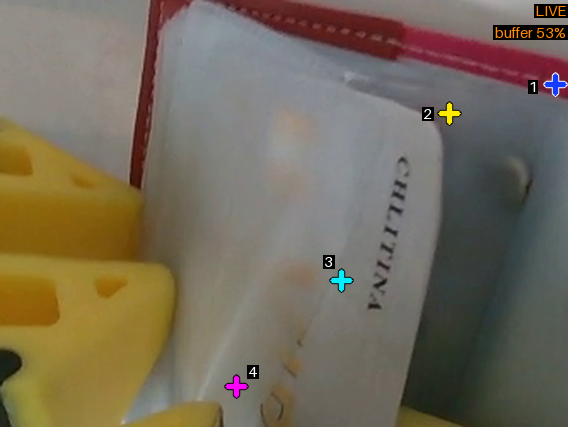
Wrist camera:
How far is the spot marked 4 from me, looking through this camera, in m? The camera is 0.10 m from the spot marked 4.
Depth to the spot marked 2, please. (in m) 0.09 m.
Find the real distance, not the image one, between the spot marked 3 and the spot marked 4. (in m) About 0.03 m.
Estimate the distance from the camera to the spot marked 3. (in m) 0.08 m or so.
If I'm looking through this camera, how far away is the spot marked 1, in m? 0.08 m.
